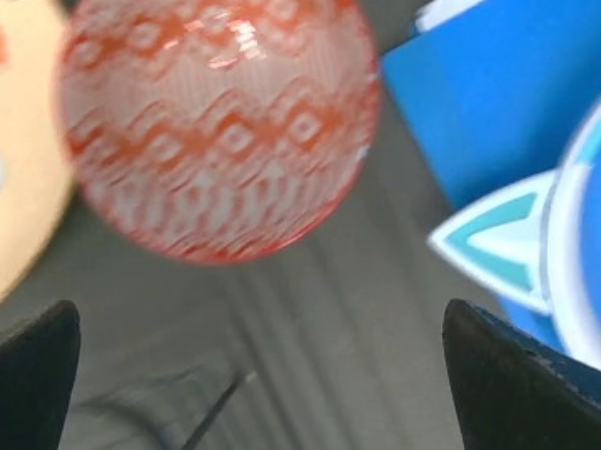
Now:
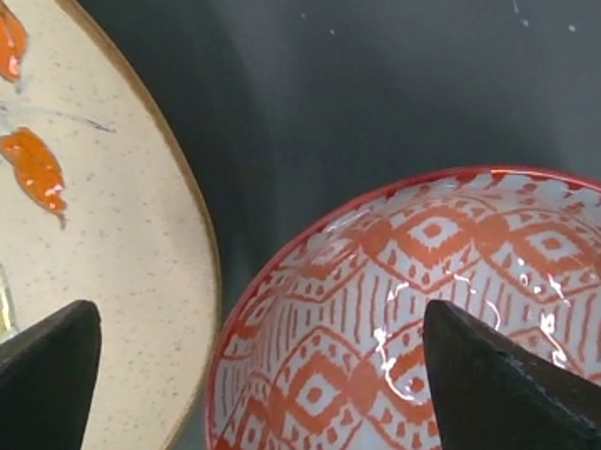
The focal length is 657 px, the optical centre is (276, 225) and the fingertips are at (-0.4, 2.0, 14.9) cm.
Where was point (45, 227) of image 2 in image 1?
[0, 72]
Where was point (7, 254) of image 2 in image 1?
out of view
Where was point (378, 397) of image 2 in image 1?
[210, 150]
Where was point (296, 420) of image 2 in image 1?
[147, 161]
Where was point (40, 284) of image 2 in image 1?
[0, 111]
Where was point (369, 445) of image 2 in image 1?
[206, 181]
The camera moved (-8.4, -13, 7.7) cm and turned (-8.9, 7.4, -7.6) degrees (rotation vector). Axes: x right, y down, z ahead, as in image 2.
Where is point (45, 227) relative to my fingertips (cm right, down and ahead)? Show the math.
Match in image 1: (0, 72)
Lens distortion: small
Without the rotation = (0, 72) rotated by (8.9, -7.4, 7.6) degrees = (-92, -102)
Disparity in y = -102 - 227 = -329 px
Pixels from centre = -102 - 225 = -327 px
Depth = (focal length * move down - pixels from centre * move ahead) / disparity = (657 * (-13) - (-327) * 7.7) / (-329) = (-8541 - (-2517.9)) / (-329) = -6023.1 / (-329) = 18.3 cm
Right of the camera = (x - centre x) * depth / focal length = (45 - 276) * 18.3 / 657 = -6.4 cm
Down from the camera = (y - centre y) * depth / focal length = (227 - 225) * 18.3 / 657 = 0.1 cm
From the fingertips = (right, down, depth) - fingertips = (-6.4, 0.1, 18.3) - (-0.4, 2.0, 14.9) = (-6.0, -1.9, 3.4) cm
Between the fingers? no
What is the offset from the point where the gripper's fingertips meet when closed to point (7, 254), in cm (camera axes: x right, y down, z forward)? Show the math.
Match in image 1: out of view, so can't triangulate
Depth by eye: about 18.7 cm
Right of the camera = (x - centre x) * depth / focal length = (7 - 276) * 18.7 / 657 = -7.7 cm
Down from the camera = (y - centre y) * depth / focal length = (254 - 225) * 18.7 / 657 = 0.8 cm
From the fingertips = (right, down, depth) - fingertips = (-7.7, 0.8, 18.7) - (-0.4, 2.0, 14.9) = (-7.3, -1.2, 3.8) cm
Between the fingers? no
